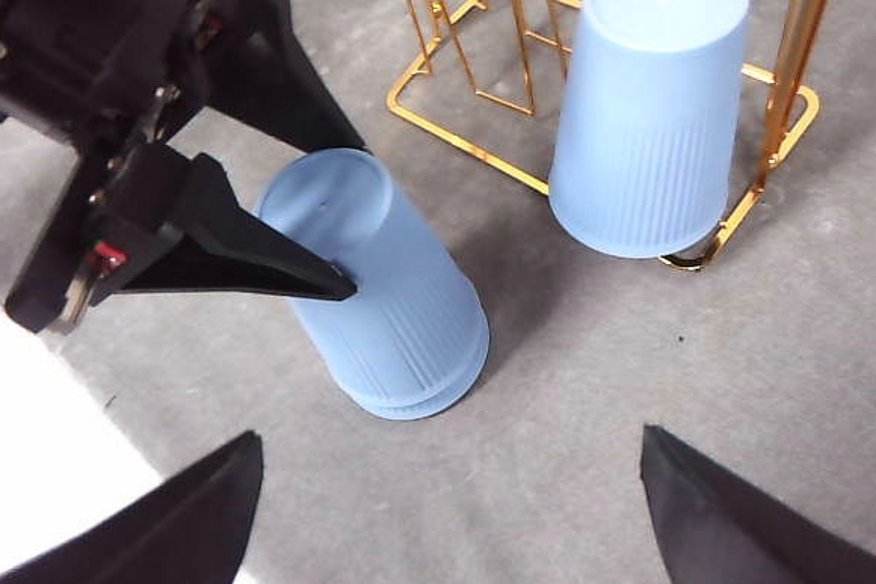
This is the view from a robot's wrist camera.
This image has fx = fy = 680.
gripper advance to level with the cup located at column 404, row 346 (cm):
16
